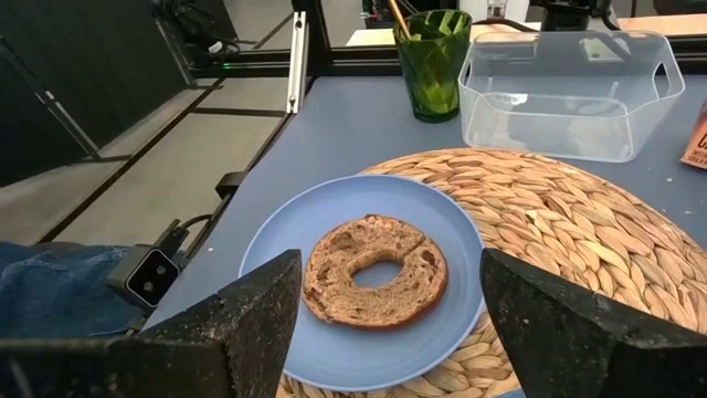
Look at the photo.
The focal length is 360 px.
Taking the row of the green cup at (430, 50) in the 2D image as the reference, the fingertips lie below it.
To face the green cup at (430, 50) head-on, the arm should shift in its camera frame up.
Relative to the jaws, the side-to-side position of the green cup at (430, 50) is 73 mm to the right.
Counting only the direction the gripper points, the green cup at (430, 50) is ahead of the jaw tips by 334 mm.
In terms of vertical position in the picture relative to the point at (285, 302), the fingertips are further up.
